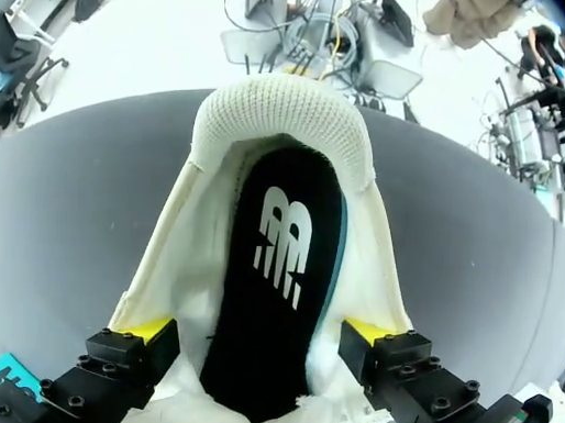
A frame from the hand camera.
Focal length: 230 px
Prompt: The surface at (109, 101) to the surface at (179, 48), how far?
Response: As the crow flies, the surface at (109, 101) to the surface at (179, 48) is 117.2cm.

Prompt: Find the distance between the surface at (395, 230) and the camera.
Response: The camera is separated from the surface at (395, 230) by 16.6cm.

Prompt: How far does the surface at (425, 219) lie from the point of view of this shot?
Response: The surface at (425, 219) has a depth from the camera of 16.9cm.

